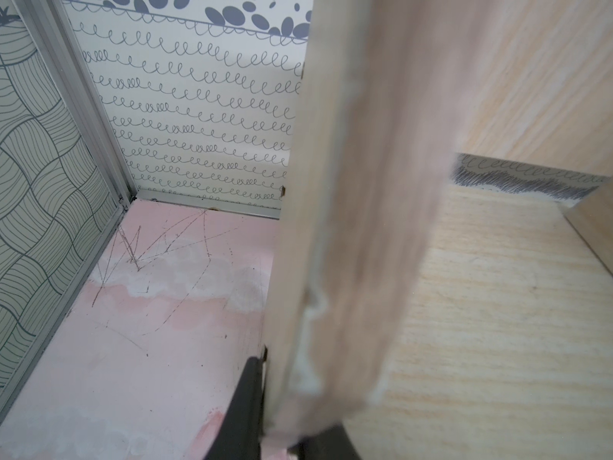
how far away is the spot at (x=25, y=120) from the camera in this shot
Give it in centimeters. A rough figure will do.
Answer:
It's 27 cm away.
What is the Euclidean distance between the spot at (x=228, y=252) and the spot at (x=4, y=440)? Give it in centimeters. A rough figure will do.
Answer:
30 cm
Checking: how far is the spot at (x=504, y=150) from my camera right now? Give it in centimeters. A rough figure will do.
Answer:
It's roughly 16 cm from the lens.
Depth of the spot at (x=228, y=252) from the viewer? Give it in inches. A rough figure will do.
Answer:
Roughly 16 in.
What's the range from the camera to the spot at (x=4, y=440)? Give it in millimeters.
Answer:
Depth: 235 mm.
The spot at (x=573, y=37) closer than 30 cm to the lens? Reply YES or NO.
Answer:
YES
